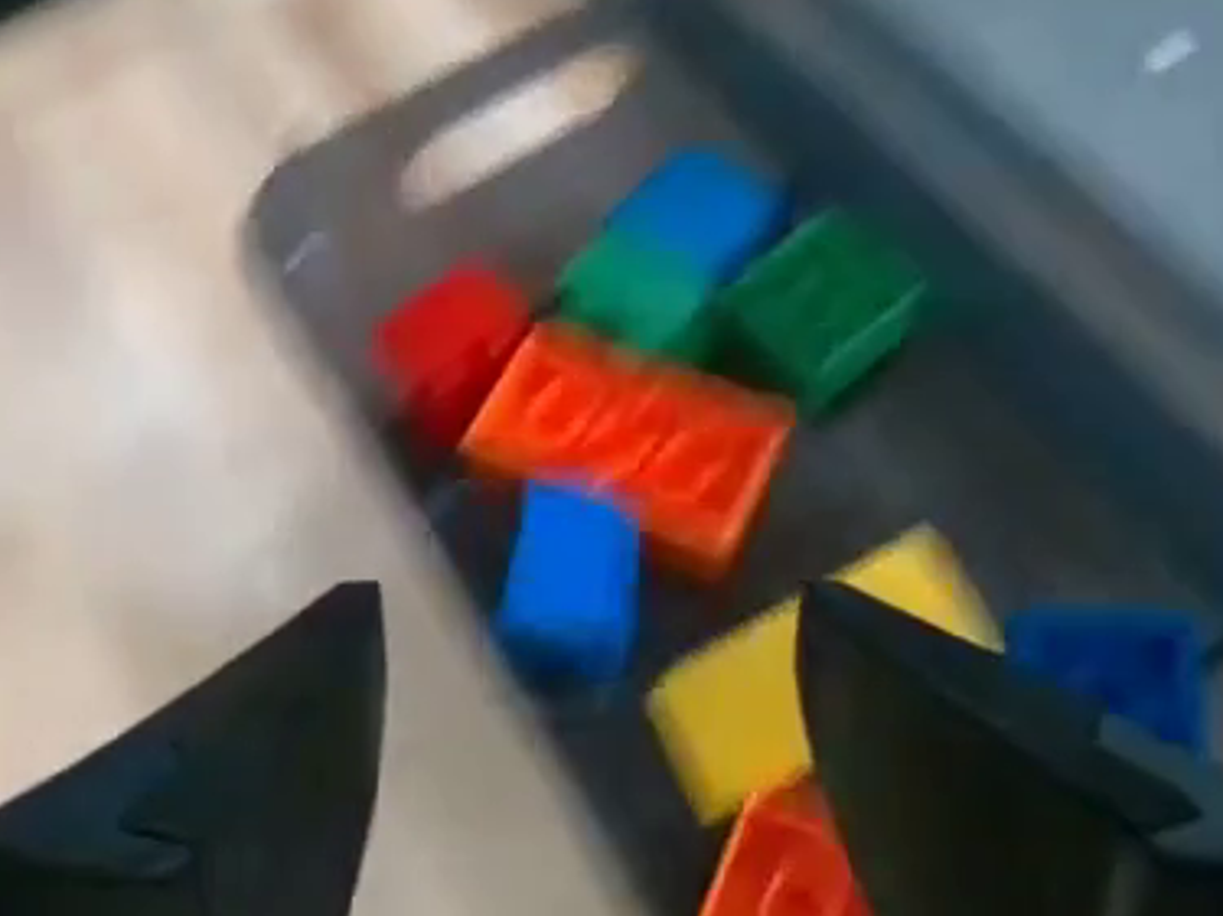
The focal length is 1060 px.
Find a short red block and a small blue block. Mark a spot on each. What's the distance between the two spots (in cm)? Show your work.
Short red block: at (451, 337), depth ≈ 24.7 cm
Small blue block: at (565, 614), depth ≈ 20.2 cm
Gap in the image plane ≈ 6.2 cm
Depth gap = 24.7 - 20.2 = 4.5 cm
Total distance = √(gap in the image plane² + depth gap²) = √(6.2² + 4.5²) = 7.7 cm
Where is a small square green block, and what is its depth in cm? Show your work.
Position in the image: (820, 308)
Edge pixels: (758, 366), (889, 248)
Apparent size = √((889 - 758)² + (366 - 248)²) = 176 px
Real size ≈ 4.4 cm
Depth = focal length × real size / apparent size = 1060 × 4.4 / 176 = 26.5 cm
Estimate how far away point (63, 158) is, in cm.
35.0
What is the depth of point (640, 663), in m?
0.241
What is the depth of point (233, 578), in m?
0.270
